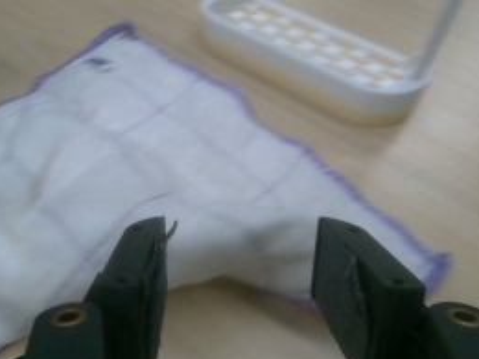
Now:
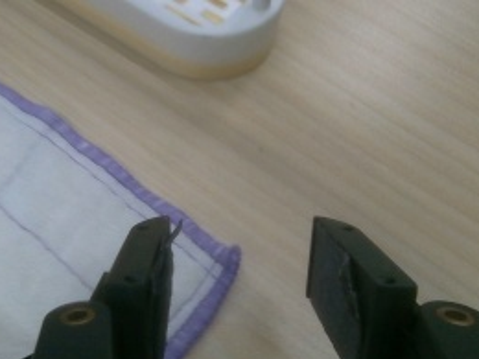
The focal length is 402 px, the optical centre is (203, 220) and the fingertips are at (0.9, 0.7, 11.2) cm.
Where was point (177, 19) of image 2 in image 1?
[359, 84]
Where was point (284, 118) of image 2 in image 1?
[430, 152]
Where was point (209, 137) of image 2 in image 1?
[380, 162]
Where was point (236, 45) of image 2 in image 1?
[396, 102]
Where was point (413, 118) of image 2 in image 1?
out of view
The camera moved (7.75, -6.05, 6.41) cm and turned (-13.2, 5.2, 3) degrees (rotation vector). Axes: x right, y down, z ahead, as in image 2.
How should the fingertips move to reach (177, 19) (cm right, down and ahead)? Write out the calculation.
Same point in image 1: (359, 84)
Lens distortion: small
Corrected for the turn = (359, 84) rotated by (13.2, -5.2, -3) degrees = (323, -32)
Parallax in x = 323 − 177 = 146 px
Pixels from centre = 323 − 203 = 120 px
Depth = (focal length × move right − pixels from centre × move ahead) / parallax = (402 × 7.75 − 120 × 6.41) / 146 = (3115.5 − 769.2) / 146 = 2346.3 / 146 = 16.1 cm
Right of the camera = (x − centre x) × depth / focal length = (177 − 203) × 16.1 / 402 = -1.0 cm
Down from the camera = (y − centre y) × depth / focal length = (19 − 220) × 16.1 / 402 = -8.1 cm
From the fingertips = (right, down, depth) − fingertips = (-1.0, -8.1, 16.1) − (0.9, 0.7, 11.2) = (-1.9, -8.8, 4.9) cm
Between the fingers? no
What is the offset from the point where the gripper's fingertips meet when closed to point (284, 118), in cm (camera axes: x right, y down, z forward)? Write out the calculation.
Same point in image 1: (430, 152)
Lens distortion: small
Corrected for the turn = (430, 152) rotated by (13.2, -5.2, -3) degrees = (392, 45)
Parallax in x = 392 − 284 = 108 px
Pixels from centre = 392 − 203 = 189 px
Depth = (focal length × move right − pixels from centre × move ahead) / parallax = (402 × 7.75 − 189 × 6.41) / 108 = (3115.5 − 1211.49) / 108 = 1904.01 / 108 = 17.6 cm
Right of the camera = (x − centre x) × depth / focal length = (284 − 203) × 17.6 / 402 = 3.5 cm
Down from the camera = (y − centre y) × depth / focal length = (118 − 220) × 17.6 / 402 = -4.5 cm
From the fingertips = (right, down, depth) − fingertips = (3.5, -4.5, 17.6) − (0.9, 0.7, 11.2) = (2.6, -5.2, 6.4) cm
Between the fingers? no
